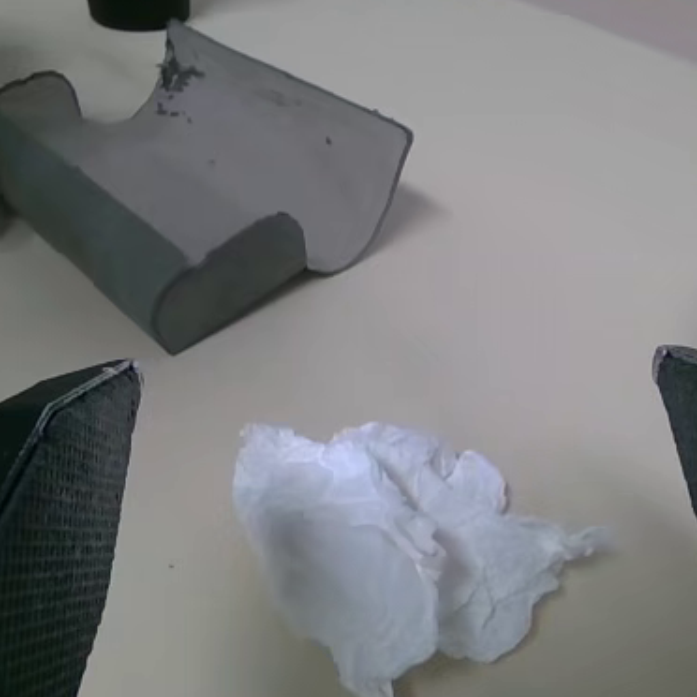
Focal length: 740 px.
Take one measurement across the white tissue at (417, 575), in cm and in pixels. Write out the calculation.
Actual span ≈ 7.2 cm
Endpoints: (239, 462), (519, 640)
Apparent span = √((519 − 239)² + (640 − 462)²) = 332 px
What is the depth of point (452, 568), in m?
0.156
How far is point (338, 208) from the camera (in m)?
0.286
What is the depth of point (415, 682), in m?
0.154
